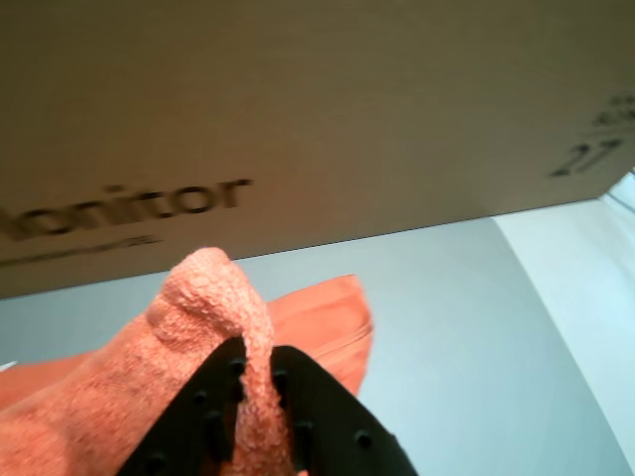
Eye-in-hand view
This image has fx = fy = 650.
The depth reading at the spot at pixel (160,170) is 16.0 cm.
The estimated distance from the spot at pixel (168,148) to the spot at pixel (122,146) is 1.1 cm.
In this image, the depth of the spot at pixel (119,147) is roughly 14.7 cm.
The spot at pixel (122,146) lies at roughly 14.7 cm from the camera.
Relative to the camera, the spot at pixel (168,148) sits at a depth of 15.2 cm.
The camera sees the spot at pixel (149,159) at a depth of 15.4 cm.
